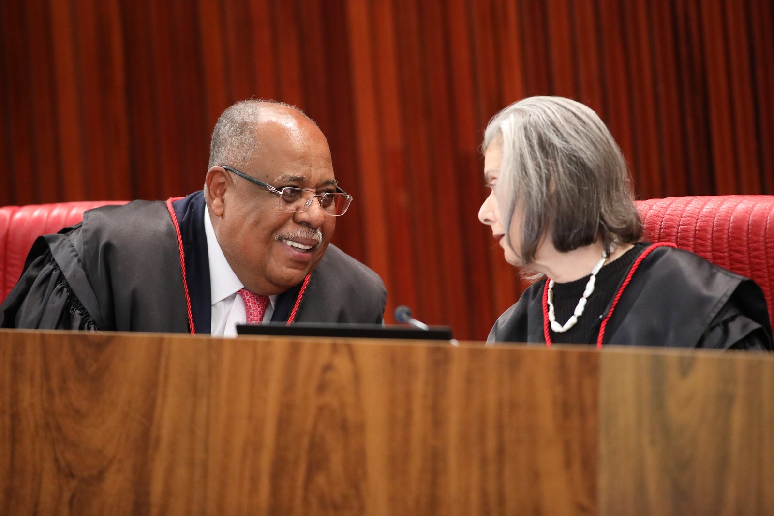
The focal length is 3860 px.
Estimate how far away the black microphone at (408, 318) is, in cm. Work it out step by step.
Edge pixels: (394, 316), (428, 327)
True span across the line of sight ≈ 4.0 cm
Span in pixels = √((428 - 394)² + (327 - 316)²) = 36 px
Depth = focal length × true span / span in pixels = 3860 × 4.0 / 36 = 428.9 cm
